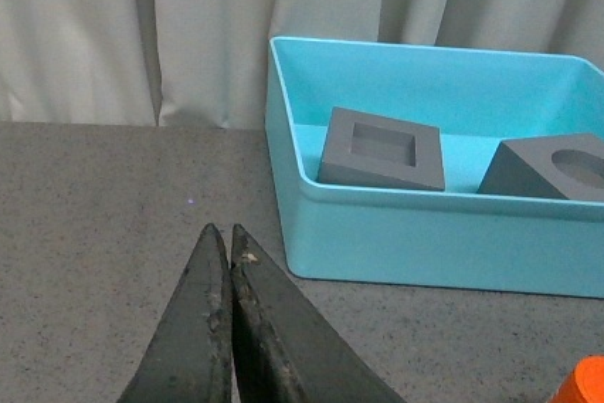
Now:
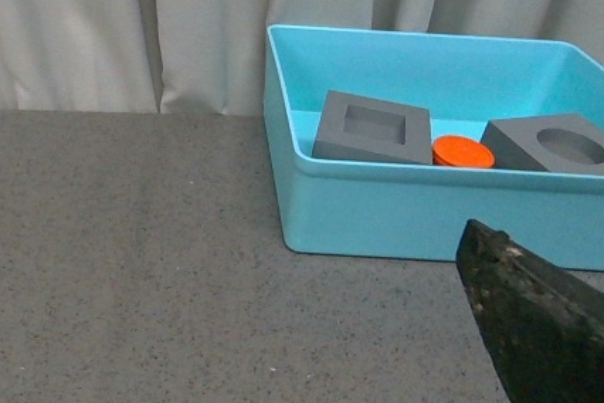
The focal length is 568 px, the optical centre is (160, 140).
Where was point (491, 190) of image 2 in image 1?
[505, 218]
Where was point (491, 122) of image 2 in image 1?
[503, 143]
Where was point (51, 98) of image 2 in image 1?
[46, 110]
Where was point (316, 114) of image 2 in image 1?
[321, 129]
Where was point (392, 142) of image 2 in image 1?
[401, 164]
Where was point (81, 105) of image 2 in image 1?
[77, 117]
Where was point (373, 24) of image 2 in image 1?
[380, 36]
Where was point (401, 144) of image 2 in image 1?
[412, 166]
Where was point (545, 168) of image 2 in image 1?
[560, 193]
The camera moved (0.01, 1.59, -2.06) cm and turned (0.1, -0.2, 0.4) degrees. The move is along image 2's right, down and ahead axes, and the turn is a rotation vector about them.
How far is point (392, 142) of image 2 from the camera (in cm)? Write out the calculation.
Match in image 1: (401, 164)
Lens distortion: small
With the camera's turn undone = (401, 164) rotated by (-0.1, 0.2, -0.4) degrees = (404, 163)
Disparity in y = 163 − 142 = 21 px
Pixels from centre = 163 − 140 = 23 px
Depth = (focal length × move down − pixels from centre × move ahead) ÷ disparity = (568 × 1.59 − 23 × (-2.06)) ÷ 21 = (903.12 − (-47.38)) ÷ 21 = 950.5 ÷ 21 = 45.3 cm
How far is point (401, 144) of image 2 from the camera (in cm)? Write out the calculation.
Match in image 1: (412, 166)
Lens distortion: small
With the camera's turn undone = (412, 166) rotated by (-0.1, 0.2, -0.4) degrees = (415, 165)
Disparity in y = 165 − 144 = 21 px
Pixels from centre = 165 − 140 = 25 px
Depth = (focal length × move down − pixels from centre × move ahead) ÷ disparity = (568 × 1.59 − 25 × (-2.06)) ÷ 21 = (903.12 − (-51.5)) ÷ 21 = 954.62 ÷ 21 = 45.5 cm
